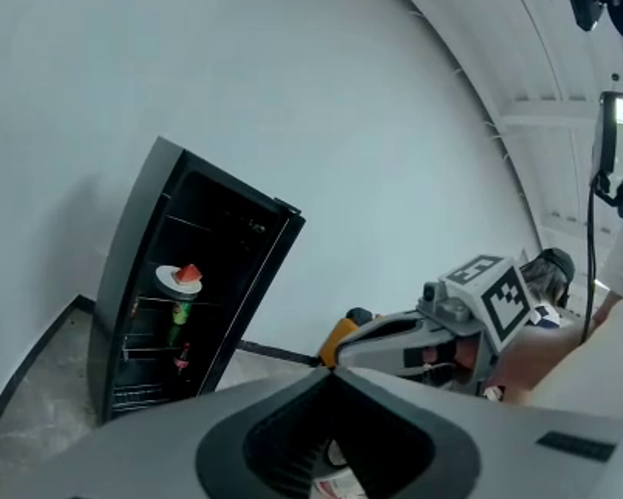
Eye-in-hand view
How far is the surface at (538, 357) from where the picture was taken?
17.1 cm.

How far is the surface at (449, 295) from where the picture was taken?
21.0 cm.

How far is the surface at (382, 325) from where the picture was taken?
23.5 cm.

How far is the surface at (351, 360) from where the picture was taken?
19.2 cm.

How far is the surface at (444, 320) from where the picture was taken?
19.3 cm.

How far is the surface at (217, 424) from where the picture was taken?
6.0 cm.

